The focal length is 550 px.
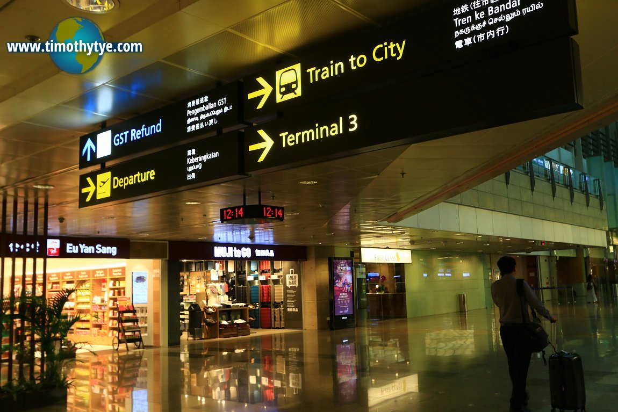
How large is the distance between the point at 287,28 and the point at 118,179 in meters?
2.45

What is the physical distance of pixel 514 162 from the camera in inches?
322

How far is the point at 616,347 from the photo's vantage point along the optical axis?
10094mm

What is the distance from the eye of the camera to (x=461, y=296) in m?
25.7

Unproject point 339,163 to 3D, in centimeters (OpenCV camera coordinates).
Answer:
(38, -52, 671)

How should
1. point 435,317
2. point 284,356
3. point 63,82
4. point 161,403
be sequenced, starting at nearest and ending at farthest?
point 63,82, point 161,403, point 284,356, point 435,317

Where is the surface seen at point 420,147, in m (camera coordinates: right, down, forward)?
(1.41, -0.74, 6.93)

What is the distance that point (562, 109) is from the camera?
2.85 metres

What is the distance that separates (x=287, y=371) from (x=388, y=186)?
357 cm

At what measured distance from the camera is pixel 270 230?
14.1 m

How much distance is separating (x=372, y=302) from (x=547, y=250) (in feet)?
35.7

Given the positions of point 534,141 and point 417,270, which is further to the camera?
point 417,270

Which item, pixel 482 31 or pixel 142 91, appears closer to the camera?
pixel 482 31

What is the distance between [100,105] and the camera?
16.7 feet

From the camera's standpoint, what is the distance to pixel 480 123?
3053 millimetres

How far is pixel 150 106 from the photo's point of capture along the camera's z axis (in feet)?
17.1

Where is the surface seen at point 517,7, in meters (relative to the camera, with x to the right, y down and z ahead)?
(1.14, -1.08, 2.99)

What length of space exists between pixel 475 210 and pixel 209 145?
45.4 ft

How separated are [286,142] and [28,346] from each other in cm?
544

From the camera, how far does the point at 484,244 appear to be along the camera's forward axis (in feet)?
70.5

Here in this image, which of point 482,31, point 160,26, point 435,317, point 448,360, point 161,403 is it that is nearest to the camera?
point 482,31

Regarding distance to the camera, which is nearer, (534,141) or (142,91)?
(142,91)

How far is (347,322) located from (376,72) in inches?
667
